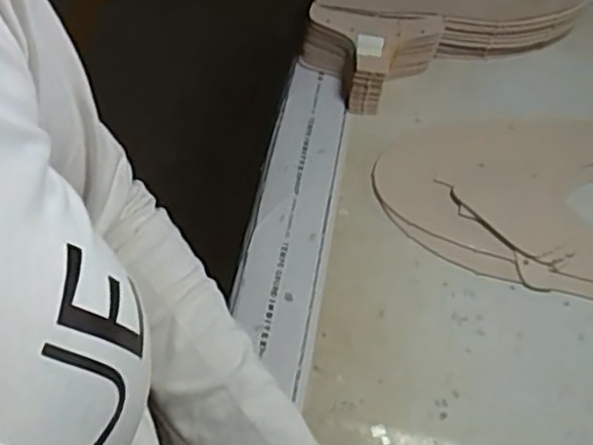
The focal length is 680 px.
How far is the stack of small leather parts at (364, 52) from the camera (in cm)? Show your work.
Endpoints: (301, 53), (437, 53)
Actual size: about 13.1 cm
Size in pixels = 437 - 301 = 136 px
Depth = focal length * actual size / size in pixels = 680 * 13.1 / 136 = 65.5 cm
